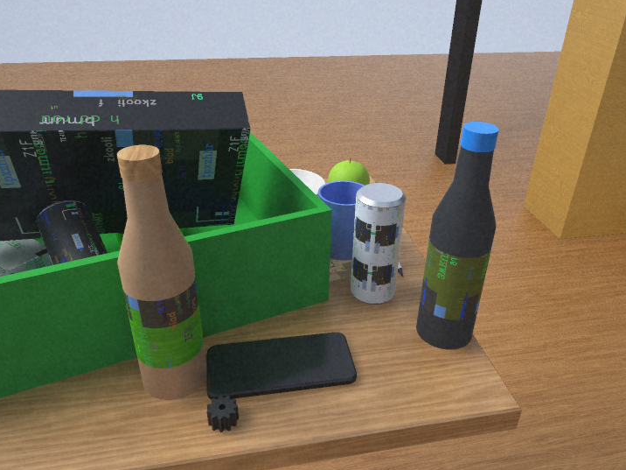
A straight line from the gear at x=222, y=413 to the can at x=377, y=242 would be 9 inches long.
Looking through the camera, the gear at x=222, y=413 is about 18 inches away.
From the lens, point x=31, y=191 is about 22 inches away.
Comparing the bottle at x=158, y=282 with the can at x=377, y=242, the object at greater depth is the can.
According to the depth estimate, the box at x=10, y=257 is 25 inches from the camera.
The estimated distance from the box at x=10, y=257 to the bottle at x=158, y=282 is 12 inches.
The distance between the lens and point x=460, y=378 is 20 inches.
